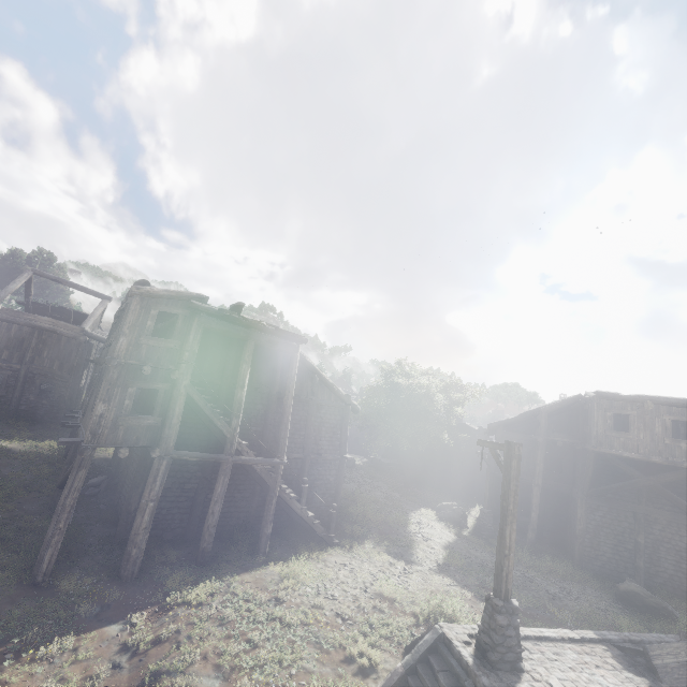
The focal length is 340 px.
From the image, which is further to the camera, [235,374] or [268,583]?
[235,374]

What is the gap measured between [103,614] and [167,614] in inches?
66.3

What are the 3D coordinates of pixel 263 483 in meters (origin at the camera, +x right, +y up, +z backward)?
(-3.82, -6.69, -16.41)

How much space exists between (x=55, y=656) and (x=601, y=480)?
24.1m

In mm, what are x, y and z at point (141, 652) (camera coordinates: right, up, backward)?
(-5030, -7672, -8539)

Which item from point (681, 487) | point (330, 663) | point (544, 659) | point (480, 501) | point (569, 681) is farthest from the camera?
point (480, 501)

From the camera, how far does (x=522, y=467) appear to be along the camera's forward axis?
23.4m

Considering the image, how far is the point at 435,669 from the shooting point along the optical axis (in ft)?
25.3

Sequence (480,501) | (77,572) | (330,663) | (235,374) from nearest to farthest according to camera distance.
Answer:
(330,663) → (77,572) → (235,374) → (480,501)

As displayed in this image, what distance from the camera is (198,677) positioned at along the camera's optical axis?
7.77 m

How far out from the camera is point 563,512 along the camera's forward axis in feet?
77.2

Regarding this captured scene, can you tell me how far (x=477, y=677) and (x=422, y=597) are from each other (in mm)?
6645

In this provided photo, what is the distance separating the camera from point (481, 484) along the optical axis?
3322 centimetres

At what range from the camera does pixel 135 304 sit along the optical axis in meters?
12.1

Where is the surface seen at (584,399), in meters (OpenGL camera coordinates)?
(14.47, -3.38, -20.62)

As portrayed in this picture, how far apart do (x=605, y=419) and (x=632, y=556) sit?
23.6ft

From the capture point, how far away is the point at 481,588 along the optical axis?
1418cm

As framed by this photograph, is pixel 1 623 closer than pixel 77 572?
Yes

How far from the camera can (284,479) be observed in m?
17.3

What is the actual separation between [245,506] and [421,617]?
28.3ft

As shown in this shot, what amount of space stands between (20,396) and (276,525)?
17126mm

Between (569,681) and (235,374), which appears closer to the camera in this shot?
(569,681)

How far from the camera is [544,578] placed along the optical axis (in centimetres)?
1677
